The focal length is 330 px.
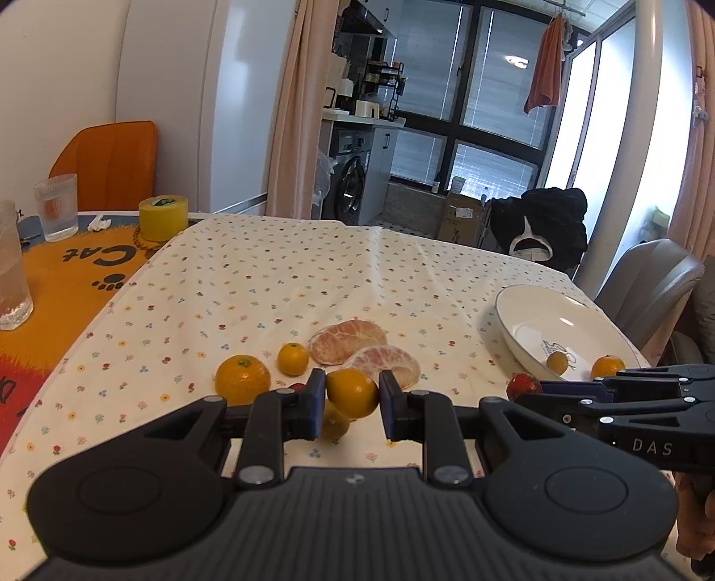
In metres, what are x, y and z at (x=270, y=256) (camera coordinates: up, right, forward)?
(0.056, -0.112, 0.427)

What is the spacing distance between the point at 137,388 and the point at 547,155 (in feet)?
9.45

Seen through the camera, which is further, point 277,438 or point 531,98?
point 531,98

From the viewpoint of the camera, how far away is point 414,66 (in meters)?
2.34

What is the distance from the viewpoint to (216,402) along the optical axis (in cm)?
9.3

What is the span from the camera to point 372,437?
22.0cm

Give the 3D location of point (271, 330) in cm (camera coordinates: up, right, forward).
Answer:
(-2.9, -7.7, 30.0)

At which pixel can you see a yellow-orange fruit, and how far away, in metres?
(351,392), 0.135 metres

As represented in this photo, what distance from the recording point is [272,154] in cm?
111.4

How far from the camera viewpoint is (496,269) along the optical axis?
1.727 feet

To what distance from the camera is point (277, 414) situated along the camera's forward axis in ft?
0.28

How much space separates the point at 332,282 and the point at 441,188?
8.484ft

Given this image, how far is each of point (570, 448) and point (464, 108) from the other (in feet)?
9.55

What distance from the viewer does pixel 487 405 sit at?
0.300ft

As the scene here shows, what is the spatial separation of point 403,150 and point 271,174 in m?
1.91

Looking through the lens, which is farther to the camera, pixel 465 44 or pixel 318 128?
pixel 465 44

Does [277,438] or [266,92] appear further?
[266,92]

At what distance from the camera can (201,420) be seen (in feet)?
0.26
